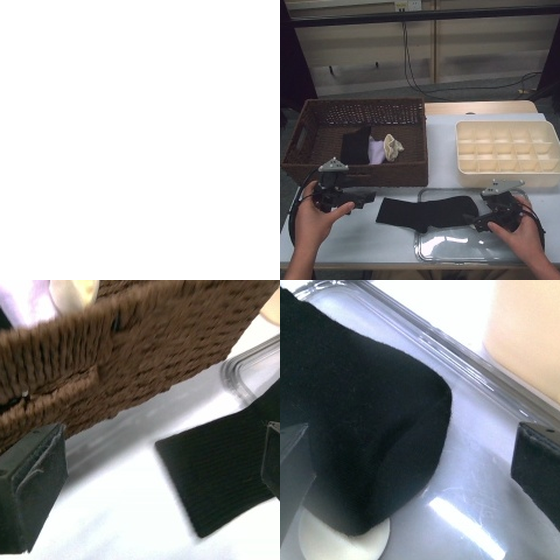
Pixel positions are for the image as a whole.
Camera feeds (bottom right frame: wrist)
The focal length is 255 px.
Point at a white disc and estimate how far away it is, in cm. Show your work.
Location: (342, 542)
Edge pixels: (299, 535), (389, 535)
Span in pixels = 389 - 299 = 90 px
Actual span: about 3.6 cm
Depth = focal length * actual span / span in pixels = 255 * 3.6 / 90 = 10.2 cm
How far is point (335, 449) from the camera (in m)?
0.100
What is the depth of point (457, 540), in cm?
9.7
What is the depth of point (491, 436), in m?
0.117
